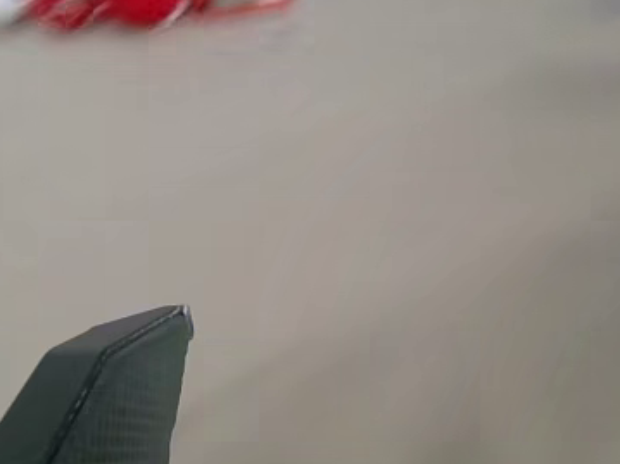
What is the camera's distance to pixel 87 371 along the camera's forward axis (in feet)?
0.236

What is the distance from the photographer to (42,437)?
0.210ft

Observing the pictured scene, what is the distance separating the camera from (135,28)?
0.647 m

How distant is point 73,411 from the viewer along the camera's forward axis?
6.7cm

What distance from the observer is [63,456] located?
0.207ft

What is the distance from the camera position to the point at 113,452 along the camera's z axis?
72 mm

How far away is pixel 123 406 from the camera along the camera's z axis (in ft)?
0.248

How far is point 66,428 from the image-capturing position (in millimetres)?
65
